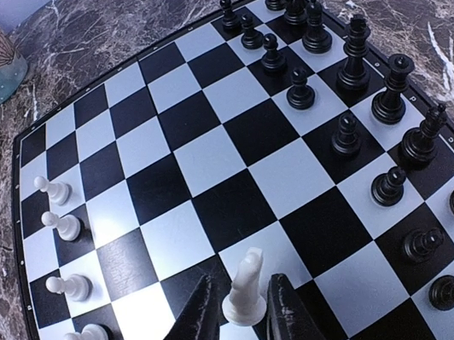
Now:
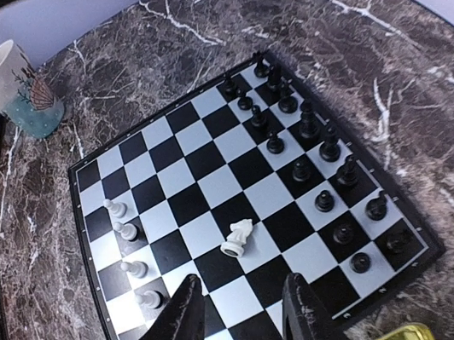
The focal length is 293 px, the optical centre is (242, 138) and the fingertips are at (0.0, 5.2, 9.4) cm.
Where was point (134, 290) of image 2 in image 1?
[73, 318]
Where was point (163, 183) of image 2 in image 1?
[123, 155]
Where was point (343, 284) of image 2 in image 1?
[417, 328]
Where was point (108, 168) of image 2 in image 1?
[57, 134]
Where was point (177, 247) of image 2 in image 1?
[136, 258]
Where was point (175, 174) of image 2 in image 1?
[141, 140]
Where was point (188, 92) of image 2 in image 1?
[172, 32]
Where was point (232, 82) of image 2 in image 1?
[234, 14]
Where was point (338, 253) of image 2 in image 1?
[410, 277]
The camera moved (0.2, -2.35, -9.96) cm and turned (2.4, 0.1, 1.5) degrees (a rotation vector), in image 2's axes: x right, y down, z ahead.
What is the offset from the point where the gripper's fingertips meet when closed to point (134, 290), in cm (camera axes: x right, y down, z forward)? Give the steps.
Match in image 1: (73, 318)
Lens distortion: too large to triangulate
Depth ≈ 21.7 cm
Right of the camera ≈ -9.3 cm
Down from the camera ≈ 13.0 cm
From the fingertips = (right, down, depth) − fingertips = (-9.3, 13.0, 21.7) − (0.0, 5.2, 9.4) = (-9.3, 7.8, 12.3) cm
Would the fingertips close on that exact spot? no
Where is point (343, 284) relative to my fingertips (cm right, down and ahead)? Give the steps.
Match in image 1: (417, 328)
Lens distortion: too large to triangulate
Depth ≈ 18.6 cm
Right of the camera ≈ 7.3 cm
Down from the camera ≈ 10.6 cm
From the fingertips = (right, down, depth) − fingertips = (7.3, 10.6, 18.6) − (0.0, 5.2, 9.4) = (7.3, 5.4, 9.2) cm
Would the fingertips close on that exact spot? no
